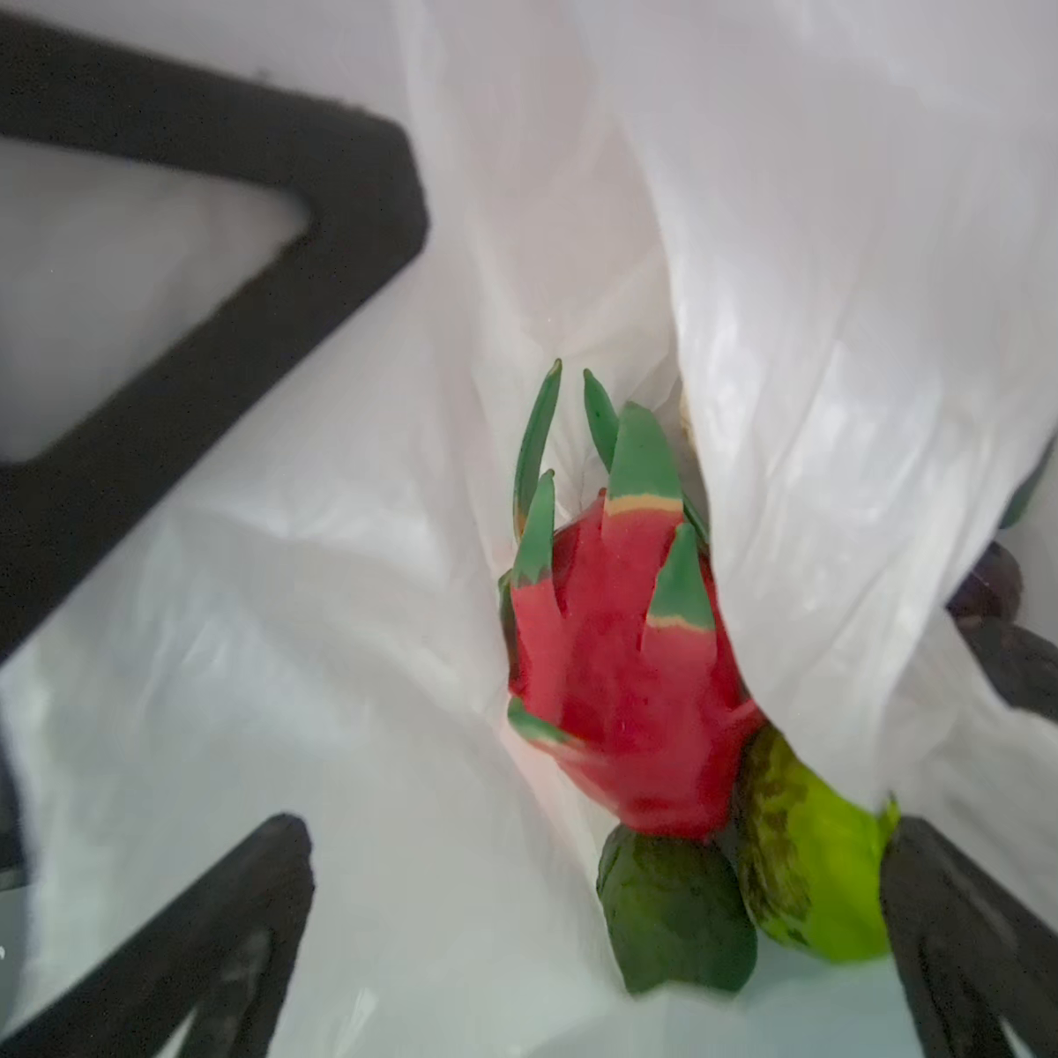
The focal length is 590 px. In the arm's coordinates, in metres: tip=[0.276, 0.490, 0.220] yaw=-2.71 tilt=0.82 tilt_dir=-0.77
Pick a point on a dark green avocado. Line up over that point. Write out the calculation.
Dark green avocado: at (676, 917)
Where the gripper would land: (731, 778)
Error right in the picture: about -0.023 m
Error up in the picture: about -0.043 m
Picture right, in the arm's axes = (cos(yaw), sin(yaw)) = (cos(-2.71), sin(-2.71)) = (-0.908, -0.418)
Picture up, in the arm's axes = (-sin(yaw), cos(yaw)) = (0.418, -0.908)
Move = error right * picture right + error up * picture up = -0.023 * (-0.908, -0.418) + (-0.043) * (0.418, -0.908) = (0.003, 0.049) m
Target = tip + move = (0.276, 0.490) + (0.003, 0.049) = (0.279, 0.539) m
Distance to move = sqrt(0.003^2 + 0.049^2) = 0.049 m
Lined up before moving (within 0.02 m)? 0.049 >= 0.02, so no
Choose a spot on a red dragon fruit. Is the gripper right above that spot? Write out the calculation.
Red dragon fruit: at (618, 658)
Where the gripper would land: (731, 778)
Error right in the picture: about -0.029 m
Error up in the picture: about 0.038 m
Picture right, in the arm's axes = (cos(yaw), sin(yaw)) = (cos(-2.71), sin(-2.71)) = (-0.908, -0.418)
Picture up, in the arm's axes = (-sin(yaw), cos(yaw)) = (0.418, -0.908)
Move = error right * picture right + error up * picture up = -0.029 * (-0.908, -0.418) + 0.038 * (0.418, -0.908) = (0.042, -0.022) m
Target = tip + move = (0.276, 0.490) + (0.042, -0.022) = (0.318, 0.468) m
Distance to move = sqrt(0.042^2 + (-0.022)^2) = 0.047 m
Lined up (within 0.02 m)? 0.047 >= 0.02, so no
